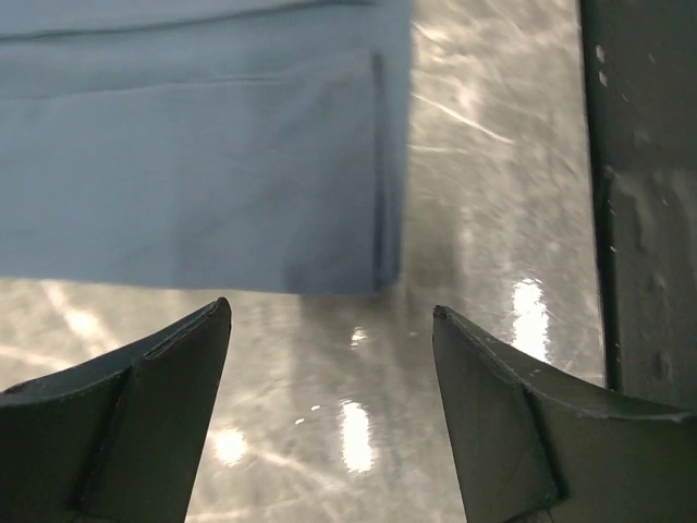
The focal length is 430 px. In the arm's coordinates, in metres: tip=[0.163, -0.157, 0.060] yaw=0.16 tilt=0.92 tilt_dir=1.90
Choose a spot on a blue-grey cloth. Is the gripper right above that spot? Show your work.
Blue-grey cloth: pixel (204, 144)
Going straight down, the gripper lands at: (360, 303)
Gap right in the picture ≈ -0.082 m
Gap up in the picture ≈ 0.081 m
Picture right, in the arm's axes = (cos(yaw), sin(yaw)) = (cos(0.16), sin(0.16)) = (0.987, 0.159)
Picture up, in the arm's axes = (-sin(yaw), cos(yaw)) = (-0.159, 0.987)
Move = gap right × picture right + gap up × picture up = -0.082 × (0.987, 0.159) + 0.081 × (-0.159, 0.987) = (-0.094, 0.067) m
New position = tip + move = (0.163, -0.157) + (-0.094, 0.067) = (0.069, -0.090) m
Distance to move = √((-0.094)² + 0.067²) = 0.115 m
Lined up (within 0.02 m)? 0.115 ≥ 0.02, so no
